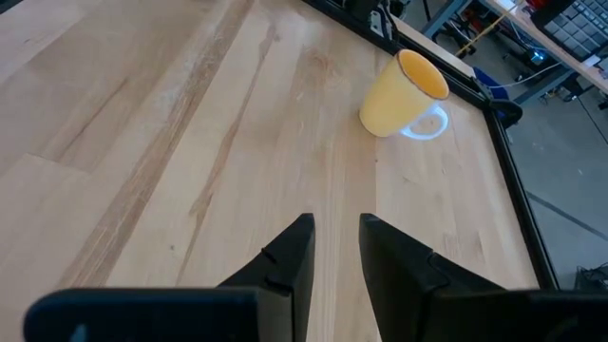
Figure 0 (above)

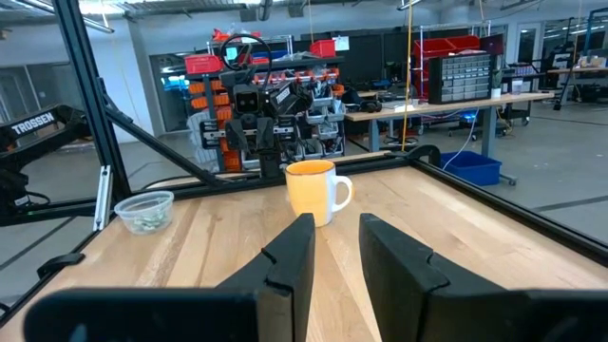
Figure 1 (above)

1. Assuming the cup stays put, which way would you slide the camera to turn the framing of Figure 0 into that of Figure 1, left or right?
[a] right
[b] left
[a]
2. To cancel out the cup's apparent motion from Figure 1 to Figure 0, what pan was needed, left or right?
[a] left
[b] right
[b]
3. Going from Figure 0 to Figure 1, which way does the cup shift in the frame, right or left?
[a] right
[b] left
[b]
